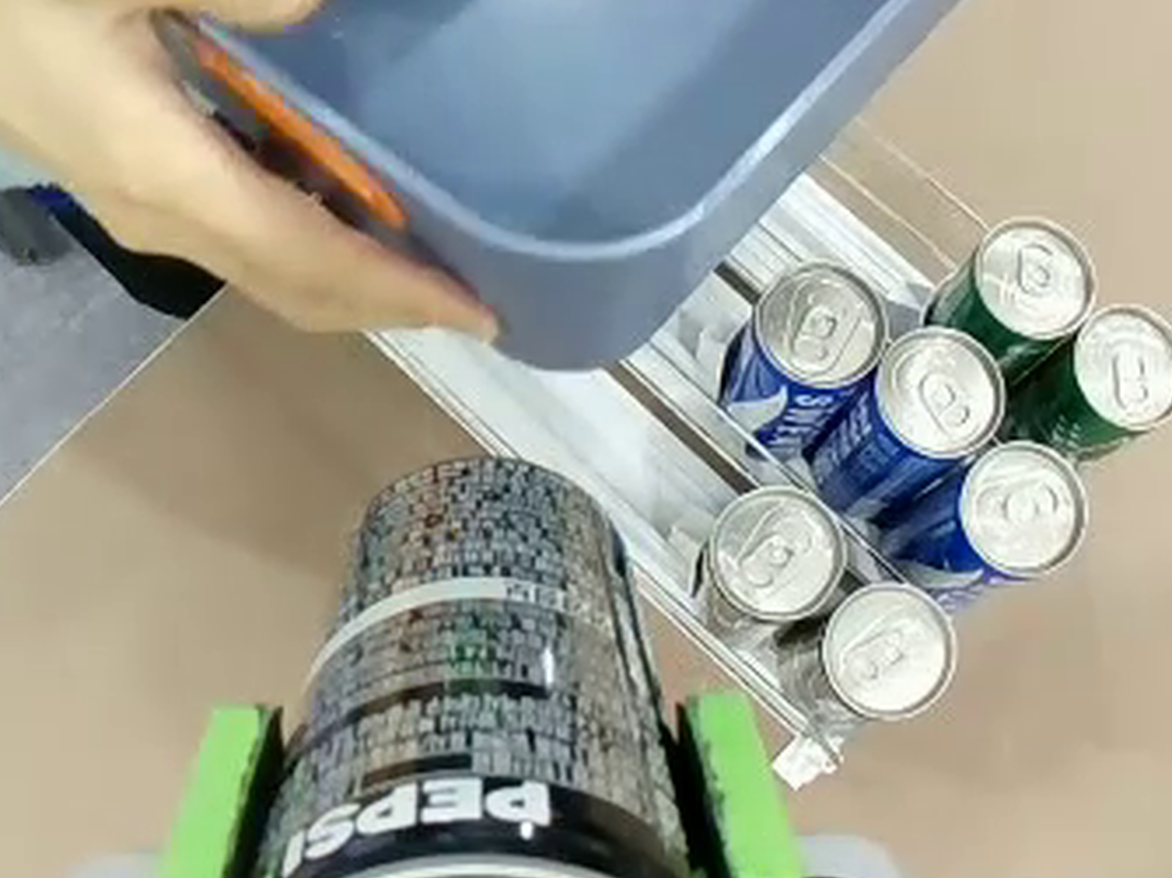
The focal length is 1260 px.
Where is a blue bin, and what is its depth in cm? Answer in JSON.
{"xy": [561, 96], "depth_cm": 38.3}
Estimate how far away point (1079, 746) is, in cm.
55.0
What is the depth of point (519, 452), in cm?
60.4
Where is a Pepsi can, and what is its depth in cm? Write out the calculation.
Location: (809, 344)
Opposite edges: (754, 317), (849, 394)
Span in pixels = sqrt((849 - 754)^2 + (394 - 317)^2) = 122 px
Physical span: about 4.7 cm
Depth = focal length * physical span / span in pixels = 1260 * 4.7 / 122 = 48.5 cm
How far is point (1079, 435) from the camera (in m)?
0.479
